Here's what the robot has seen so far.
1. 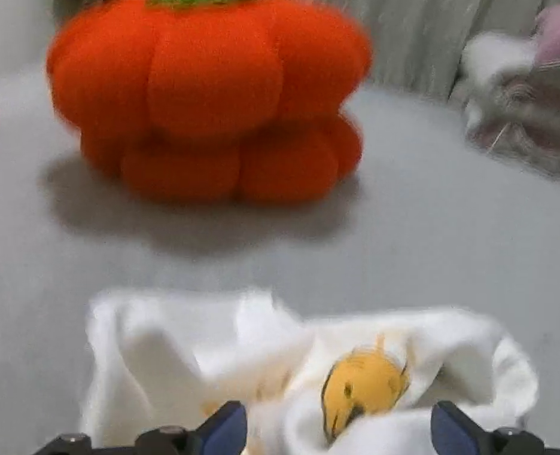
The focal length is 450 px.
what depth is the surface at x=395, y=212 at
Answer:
It's 552 mm away.
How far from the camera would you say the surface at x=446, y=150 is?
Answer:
About 866 mm.
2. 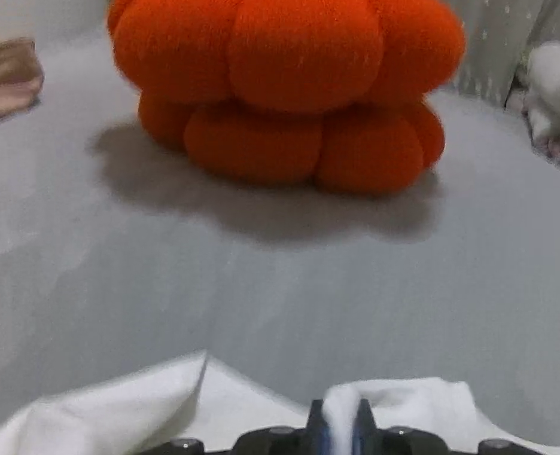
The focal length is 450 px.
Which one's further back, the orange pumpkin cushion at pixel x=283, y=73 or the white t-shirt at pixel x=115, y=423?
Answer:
That would be the orange pumpkin cushion.
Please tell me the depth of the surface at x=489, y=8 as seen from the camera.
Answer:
I'd say 1893 mm.
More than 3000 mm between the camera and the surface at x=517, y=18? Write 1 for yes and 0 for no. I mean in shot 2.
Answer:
0
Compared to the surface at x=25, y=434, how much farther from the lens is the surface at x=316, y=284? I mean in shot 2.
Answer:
Just about 171 mm.
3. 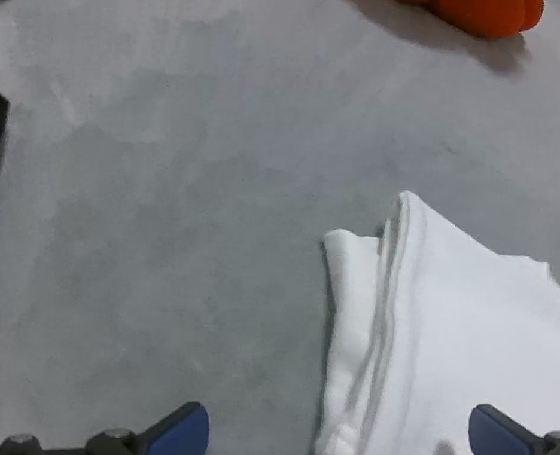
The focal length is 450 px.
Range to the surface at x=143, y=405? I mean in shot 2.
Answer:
Maybe 170 mm.
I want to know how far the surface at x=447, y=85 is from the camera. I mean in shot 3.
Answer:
Looks like 344 mm.
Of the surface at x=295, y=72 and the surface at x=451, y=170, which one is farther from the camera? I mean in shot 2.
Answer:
The surface at x=451, y=170 is more distant.
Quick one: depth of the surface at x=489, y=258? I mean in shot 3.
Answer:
225 mm from the camera.
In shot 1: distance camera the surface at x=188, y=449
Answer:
Approximately 95 mm.
